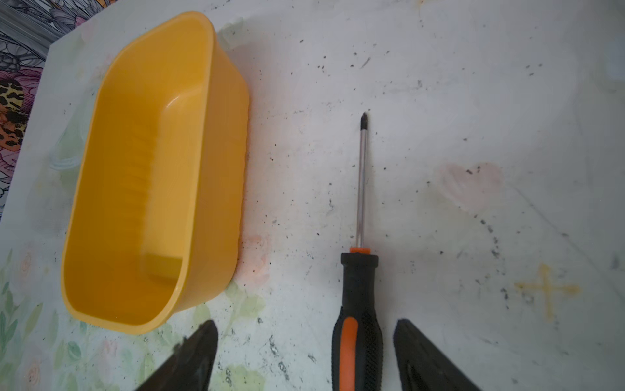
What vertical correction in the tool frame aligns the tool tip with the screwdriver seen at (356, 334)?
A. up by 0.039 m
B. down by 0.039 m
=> B
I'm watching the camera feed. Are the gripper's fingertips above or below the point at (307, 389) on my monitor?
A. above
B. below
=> A
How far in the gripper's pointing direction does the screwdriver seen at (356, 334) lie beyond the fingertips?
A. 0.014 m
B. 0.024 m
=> B
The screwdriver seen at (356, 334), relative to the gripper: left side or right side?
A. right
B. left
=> A
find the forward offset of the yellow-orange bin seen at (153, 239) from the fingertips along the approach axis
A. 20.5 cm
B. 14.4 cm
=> B
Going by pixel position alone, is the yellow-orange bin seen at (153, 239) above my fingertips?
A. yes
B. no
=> A
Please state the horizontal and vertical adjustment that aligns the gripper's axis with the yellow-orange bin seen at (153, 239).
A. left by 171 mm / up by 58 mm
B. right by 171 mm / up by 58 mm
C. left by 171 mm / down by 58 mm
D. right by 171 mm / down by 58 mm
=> C
